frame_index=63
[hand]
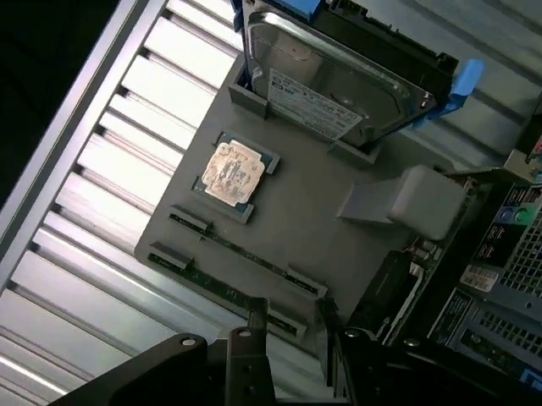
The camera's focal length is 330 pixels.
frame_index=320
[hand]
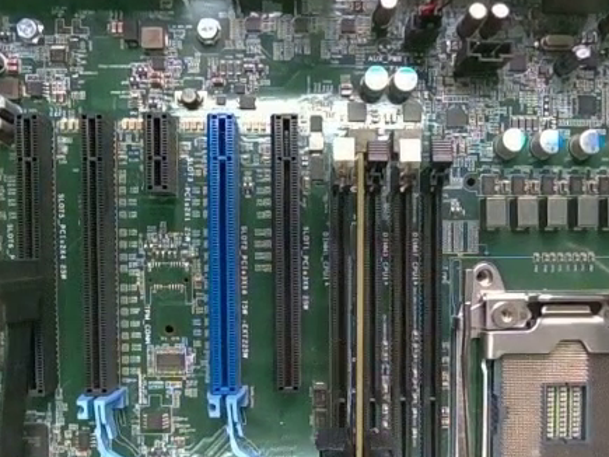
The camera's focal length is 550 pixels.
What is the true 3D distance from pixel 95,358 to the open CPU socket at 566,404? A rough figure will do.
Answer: 160 mm
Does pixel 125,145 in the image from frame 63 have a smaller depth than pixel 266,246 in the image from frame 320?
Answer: No
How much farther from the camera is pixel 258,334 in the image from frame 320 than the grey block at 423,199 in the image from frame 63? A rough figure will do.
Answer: 30 mm
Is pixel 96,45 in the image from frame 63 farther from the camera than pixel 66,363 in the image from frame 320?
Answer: Yes
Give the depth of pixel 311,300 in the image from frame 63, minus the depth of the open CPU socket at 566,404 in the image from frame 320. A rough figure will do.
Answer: 110 mm
